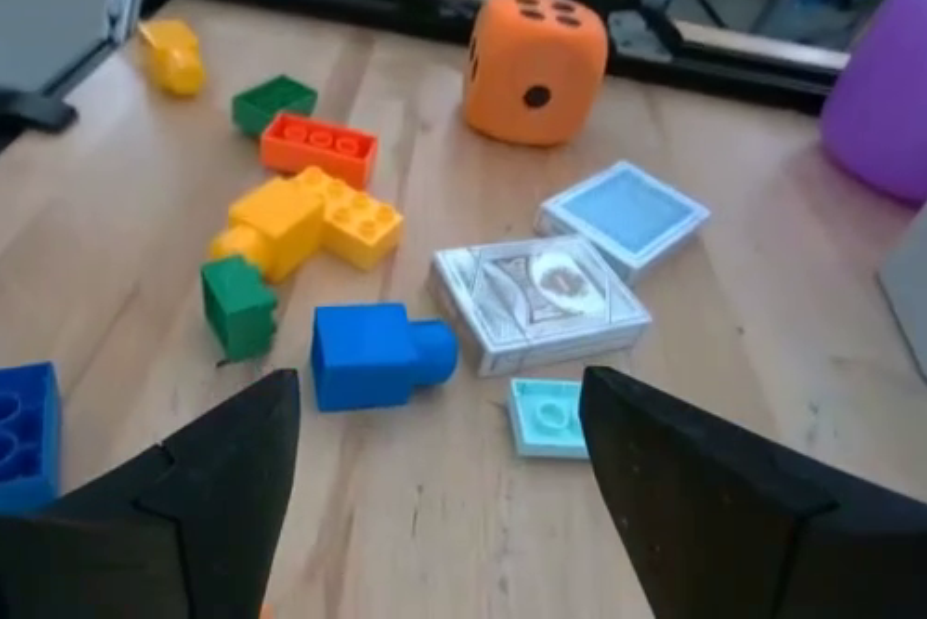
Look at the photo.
Which side of the blue brick located at (378, 354), left or right in the camera view, faces away from the orange die located at (537, 64)?
[a] right
[b] left
b
Would a small rightward shift of the gripper, as seen by the wrist camera, take it toward or away from the orange die located at (537, 64)?
[a] toward
[b] away from
a
